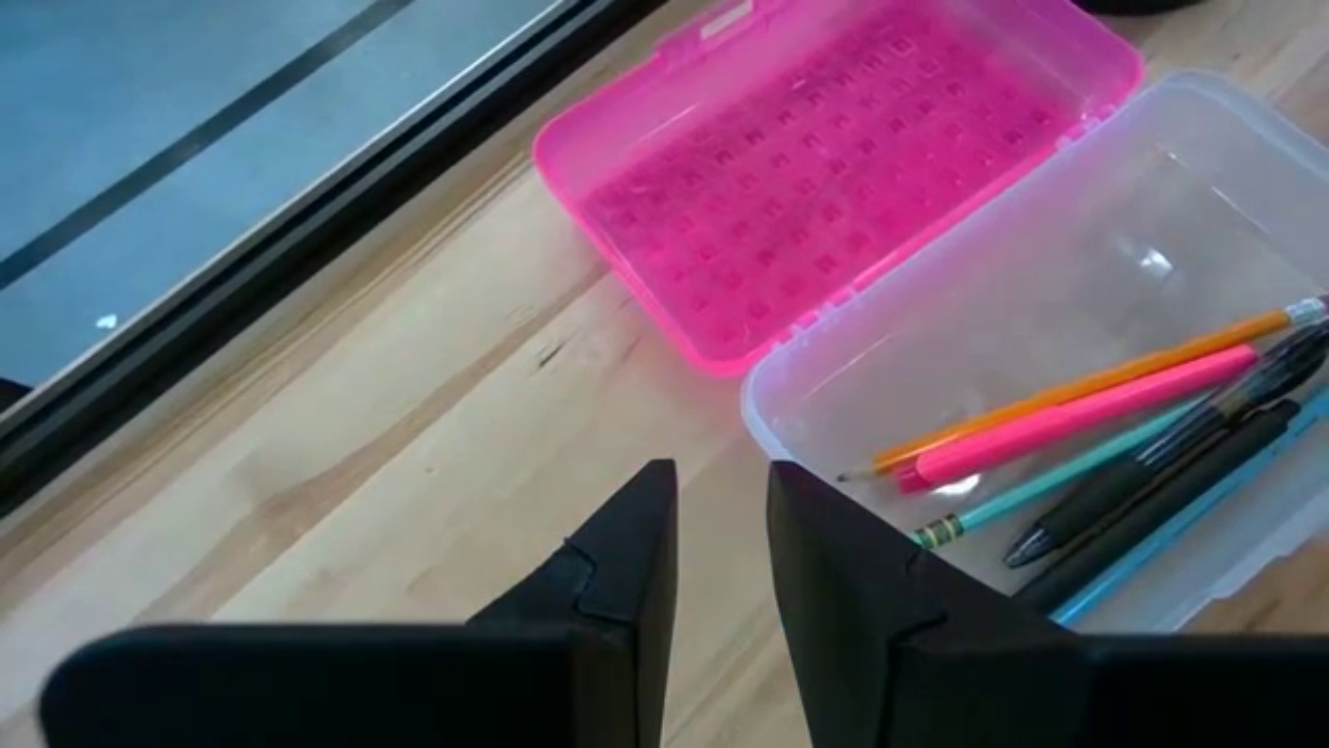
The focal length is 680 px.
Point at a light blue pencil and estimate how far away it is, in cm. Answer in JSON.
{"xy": [952, 526], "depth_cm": 22.4}
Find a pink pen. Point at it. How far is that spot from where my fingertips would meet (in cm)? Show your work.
Where the fingertips would meet: at (731, 496), depth ≈ 11.0 cm
Pink pen: at (989, 447), depth ≈ 22.8 cm
Forward = object depth - fingertip depth = 22.8 - 11.0 = 11.8 cm
Right of the fingertips ≈ 9.9 cm
Down from the fingertips ≈ 0.4 cm
Total distance = √(forward² + right² + down²) = √(11.8² + 9.9² + 0.4²) = 15.4 cm
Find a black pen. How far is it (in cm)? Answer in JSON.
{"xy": [1290, 362], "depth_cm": 23.1}
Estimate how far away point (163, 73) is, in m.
1.596
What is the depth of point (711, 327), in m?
0.264
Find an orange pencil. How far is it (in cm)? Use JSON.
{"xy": [1165, 360], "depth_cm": 23.5}
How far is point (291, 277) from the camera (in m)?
0.290
